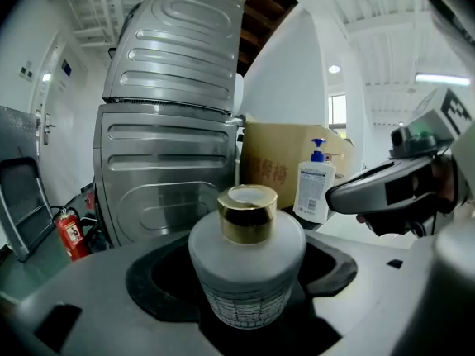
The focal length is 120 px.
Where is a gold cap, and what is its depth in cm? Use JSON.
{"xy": [246, 207], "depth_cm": 6.7}
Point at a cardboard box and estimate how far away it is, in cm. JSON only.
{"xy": [274, 149], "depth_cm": 57.4}
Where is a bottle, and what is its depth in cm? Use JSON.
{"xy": [316, 175], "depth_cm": 25.4}
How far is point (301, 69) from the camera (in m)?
0.94
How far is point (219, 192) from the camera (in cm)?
49.9
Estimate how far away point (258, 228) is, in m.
0.07
